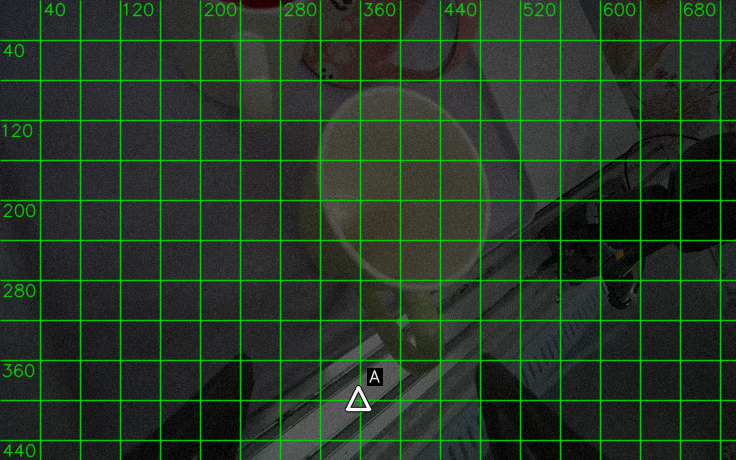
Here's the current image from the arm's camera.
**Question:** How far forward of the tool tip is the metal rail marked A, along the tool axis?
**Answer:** 2.0 in.

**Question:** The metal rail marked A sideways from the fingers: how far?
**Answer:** 0.1 in to the left.

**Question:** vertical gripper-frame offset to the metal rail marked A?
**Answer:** 3.9 in down.

